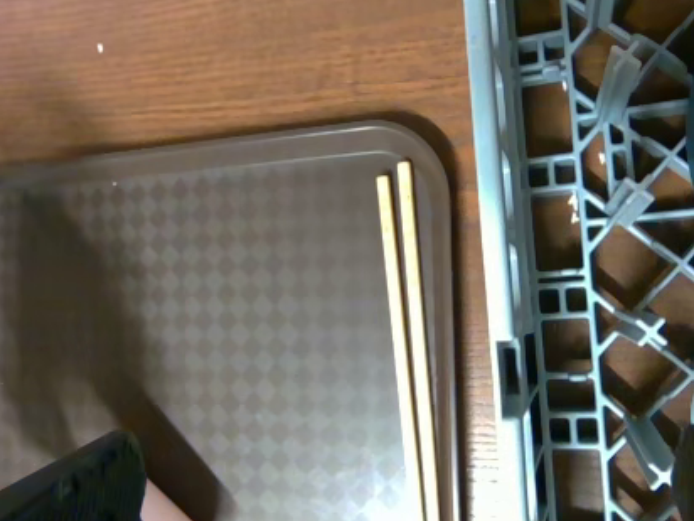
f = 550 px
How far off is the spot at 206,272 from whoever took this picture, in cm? Its depth is about 37.1 centimetres.
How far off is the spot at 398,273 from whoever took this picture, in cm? Its depth is about 31.8 centimetres.
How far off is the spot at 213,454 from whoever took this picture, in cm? Its depth is about 36.1 centimetres.
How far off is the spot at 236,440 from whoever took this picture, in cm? Its depth is about 35.5 centimetres.
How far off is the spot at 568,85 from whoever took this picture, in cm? Its depth is about 27.9 centimetres.
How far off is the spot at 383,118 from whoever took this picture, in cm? Its depth is about 33.5 centimetres.
